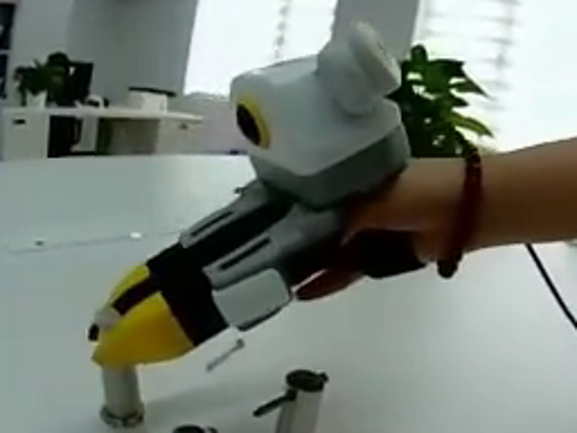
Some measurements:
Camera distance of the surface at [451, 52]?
2.538 meters
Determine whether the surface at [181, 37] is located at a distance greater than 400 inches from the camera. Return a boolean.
False
